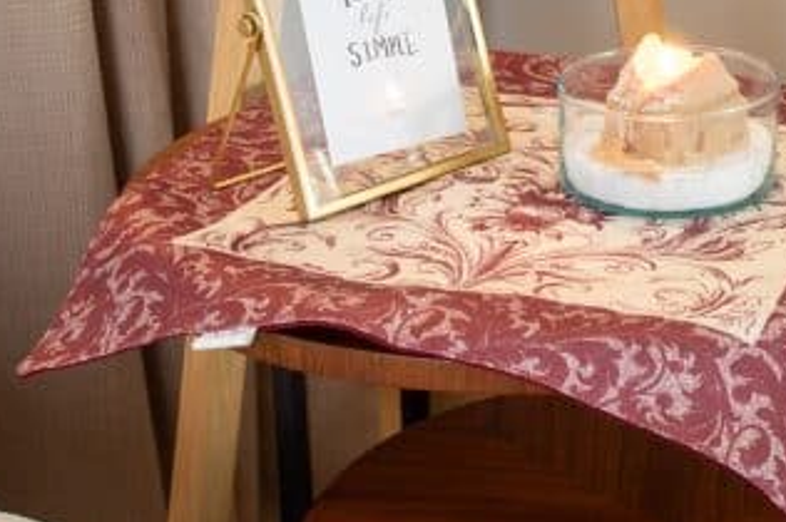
What distance separates the surface at x=70, y=115 from the camera? Use cm.
Answer: Roughly 188 centimetres.
Q: distance between the glass candle holder @ x=665, y=142 and the burgundy table cloth @ x=558, y=344? Use cm.
Answer: Roughly 18 centimetres.
How far away from the viewer does the burgundy table cloth sit? Use cm.
Answer: Roughly 140 centimetres.
